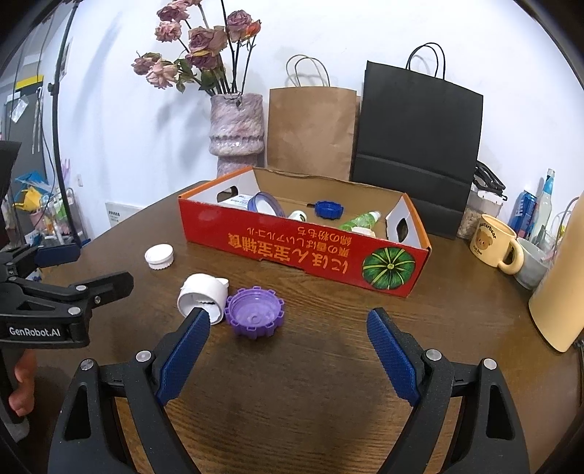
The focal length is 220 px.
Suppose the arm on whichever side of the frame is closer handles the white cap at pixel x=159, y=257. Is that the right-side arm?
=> no
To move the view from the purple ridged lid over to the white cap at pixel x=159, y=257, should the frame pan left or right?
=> left
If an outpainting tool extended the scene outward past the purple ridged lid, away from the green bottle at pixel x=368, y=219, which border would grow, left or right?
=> left
